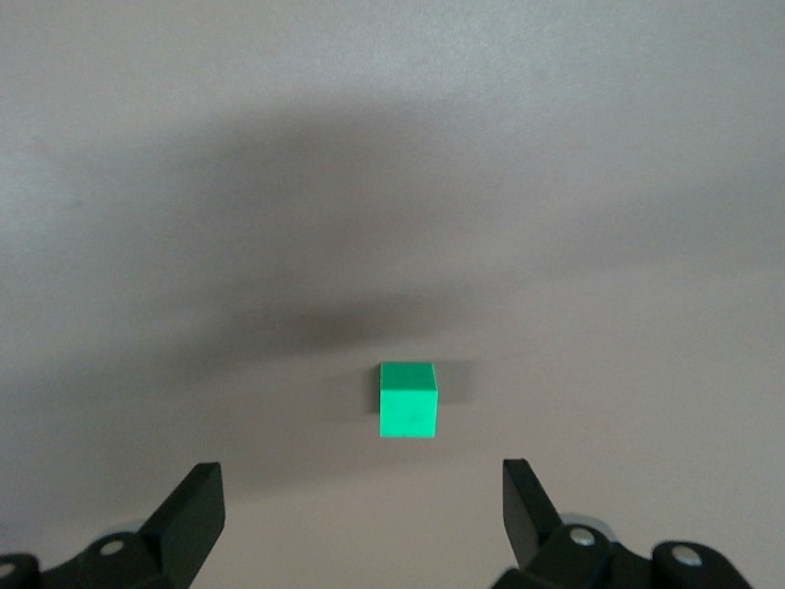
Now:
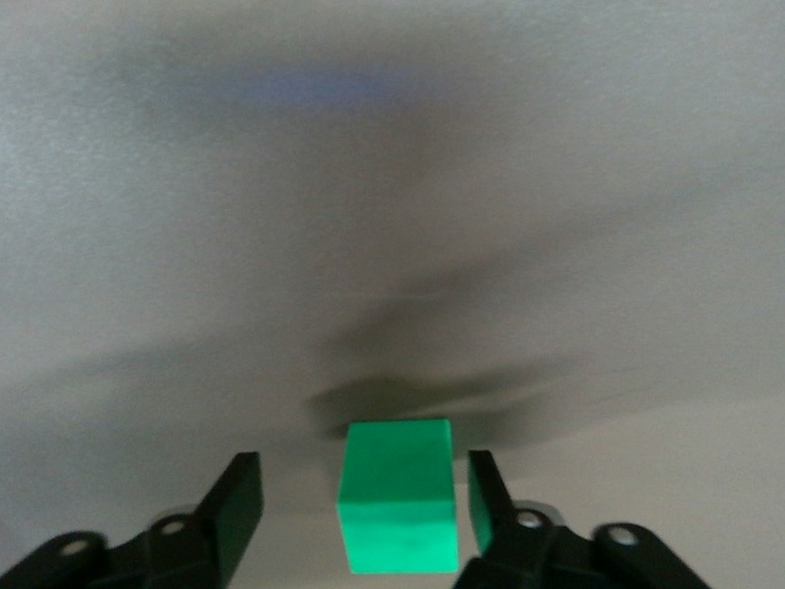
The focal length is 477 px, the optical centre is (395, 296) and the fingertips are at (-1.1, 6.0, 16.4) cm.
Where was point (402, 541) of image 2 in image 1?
[409, 415]
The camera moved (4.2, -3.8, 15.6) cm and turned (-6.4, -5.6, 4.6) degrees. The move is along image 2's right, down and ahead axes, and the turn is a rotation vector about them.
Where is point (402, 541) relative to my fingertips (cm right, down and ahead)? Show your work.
Same point in image 1: (409, 415)
Lens distortion: small
Corrected for the turn = (409, 415) rotated by (6.4, 5.6, -4.6) degrees = (462, 357)
Disparity in y = 357 − 541 = -184 px
Pixels from centre = 357 − 296 = 61 px
Depth = (focal length × move down − pixels from centre × move ahead) / disparity = (477 × (-3.8) − 61 × 15.6) / (-184) = (-1812.6 − 951.6) / (-184) = -2764.2 / (-184) = 15.0 cm
Right of the camera = (x − centre x) × depth / focal length = (402 − 395) × 15.0 / 477 = 0.2 cm
Down from the camera = (y − centre y) × depth / focal length = (541 − 296) × 15.0 / 477 = 7.7 cm
From the fingertips = (right, down, depth) − fingertips = (0.2, 7.7, 15.0) − (-1.1, 6.0, 16.4) = (1.3, 1.7, -1.4) cm
Between the fingers? maybe
